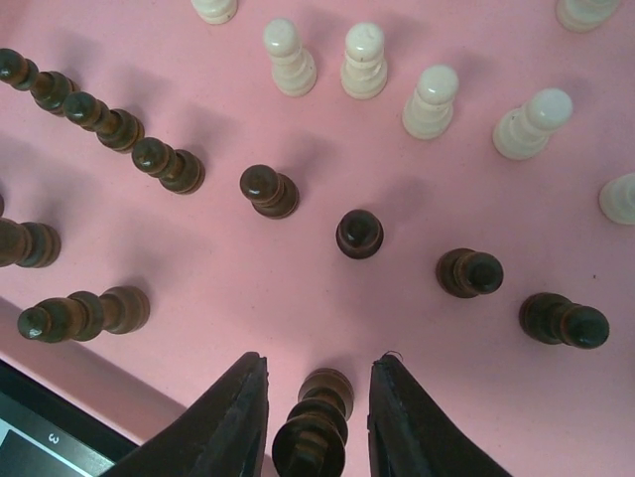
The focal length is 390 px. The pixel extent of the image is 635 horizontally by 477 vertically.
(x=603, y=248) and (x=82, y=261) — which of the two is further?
(x=82, y=261)

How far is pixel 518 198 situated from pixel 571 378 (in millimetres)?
59

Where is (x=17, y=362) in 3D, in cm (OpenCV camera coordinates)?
(-10.2, 4.2, 13.1)

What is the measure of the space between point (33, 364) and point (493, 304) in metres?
0.156

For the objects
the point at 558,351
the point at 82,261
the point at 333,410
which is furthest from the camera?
the point at 82,261

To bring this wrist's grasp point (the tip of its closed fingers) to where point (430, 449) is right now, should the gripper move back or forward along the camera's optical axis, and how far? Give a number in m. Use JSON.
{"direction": "back", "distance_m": 0.041}

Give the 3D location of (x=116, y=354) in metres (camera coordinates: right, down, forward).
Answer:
(-0.073, 0.042, 0.139)

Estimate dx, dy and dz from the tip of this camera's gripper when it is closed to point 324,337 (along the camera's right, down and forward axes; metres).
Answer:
(0.001, 0.000, 0.036)

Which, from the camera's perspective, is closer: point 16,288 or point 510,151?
point 510,151

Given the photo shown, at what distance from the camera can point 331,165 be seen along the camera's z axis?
13.6 cm

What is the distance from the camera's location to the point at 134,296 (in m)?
0.134

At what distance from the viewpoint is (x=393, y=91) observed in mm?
136

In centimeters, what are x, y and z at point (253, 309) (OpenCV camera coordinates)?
(-2.2, 2.5, 13.5)

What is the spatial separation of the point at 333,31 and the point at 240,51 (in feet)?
0.116

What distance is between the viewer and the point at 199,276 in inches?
5.44

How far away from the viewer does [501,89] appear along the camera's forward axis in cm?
13.2

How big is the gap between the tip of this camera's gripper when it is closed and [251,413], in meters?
0.023

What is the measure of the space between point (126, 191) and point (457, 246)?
0.121 meters

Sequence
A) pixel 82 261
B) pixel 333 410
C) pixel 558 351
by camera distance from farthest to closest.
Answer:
pixel 82 261 > pixel 558 351 > pixel 333 410

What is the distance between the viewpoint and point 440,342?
0.127m

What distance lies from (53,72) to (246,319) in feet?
0.382

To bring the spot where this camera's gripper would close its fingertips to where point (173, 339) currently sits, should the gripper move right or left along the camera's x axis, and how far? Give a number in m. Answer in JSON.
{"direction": "left", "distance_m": 0.052}

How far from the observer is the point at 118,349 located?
0.139 m

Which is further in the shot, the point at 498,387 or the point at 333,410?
the point at 498,387

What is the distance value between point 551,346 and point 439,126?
7.9 cm

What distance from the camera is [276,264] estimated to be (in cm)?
13.5

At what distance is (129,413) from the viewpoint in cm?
12.9
